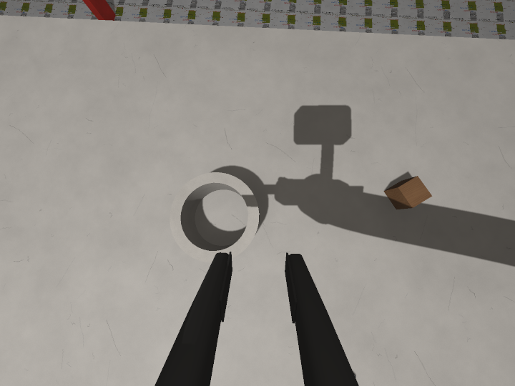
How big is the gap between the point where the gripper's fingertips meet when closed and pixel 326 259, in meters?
0.190

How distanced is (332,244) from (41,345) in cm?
39.4

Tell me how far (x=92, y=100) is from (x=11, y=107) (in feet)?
0.409

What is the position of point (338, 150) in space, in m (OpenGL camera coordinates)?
(0.115, 0.060, -0.279)

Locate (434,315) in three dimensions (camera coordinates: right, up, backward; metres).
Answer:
(0.219, -0.151, -0.245)

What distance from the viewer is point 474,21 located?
3.838 ft

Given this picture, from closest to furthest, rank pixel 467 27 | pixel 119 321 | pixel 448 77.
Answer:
pixel 119 321 < pixel 448 77 < pixel 467 27

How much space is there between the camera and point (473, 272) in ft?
0.826

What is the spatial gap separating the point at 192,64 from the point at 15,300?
0.404 metres

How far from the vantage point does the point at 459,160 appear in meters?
0.274

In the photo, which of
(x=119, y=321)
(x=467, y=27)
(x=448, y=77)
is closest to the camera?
(x=119, y=321)

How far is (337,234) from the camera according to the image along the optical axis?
262 mm

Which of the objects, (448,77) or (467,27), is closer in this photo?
(448,77)

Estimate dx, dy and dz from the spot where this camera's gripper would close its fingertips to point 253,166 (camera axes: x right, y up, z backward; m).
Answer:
(-0.006, 0.072, -0.180)

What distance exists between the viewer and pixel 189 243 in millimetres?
218

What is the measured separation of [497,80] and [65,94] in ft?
2.114

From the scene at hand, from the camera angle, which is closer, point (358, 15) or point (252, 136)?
point (252, 136)

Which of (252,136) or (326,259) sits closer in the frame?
(326,259)

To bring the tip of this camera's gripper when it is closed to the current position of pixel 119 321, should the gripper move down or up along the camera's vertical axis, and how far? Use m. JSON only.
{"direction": "down", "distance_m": 0.129}

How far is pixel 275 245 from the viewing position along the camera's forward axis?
0.262m

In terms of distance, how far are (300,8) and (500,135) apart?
4.616 feet

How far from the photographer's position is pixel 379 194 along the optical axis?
269mm

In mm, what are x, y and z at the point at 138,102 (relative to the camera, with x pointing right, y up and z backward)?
(-179, 136, -297)

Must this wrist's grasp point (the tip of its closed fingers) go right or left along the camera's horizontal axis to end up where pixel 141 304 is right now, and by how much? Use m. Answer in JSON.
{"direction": "left", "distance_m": 0.150}

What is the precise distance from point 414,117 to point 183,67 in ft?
1.150

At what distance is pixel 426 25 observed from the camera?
117.4 cm

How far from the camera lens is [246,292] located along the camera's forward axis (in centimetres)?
25.4
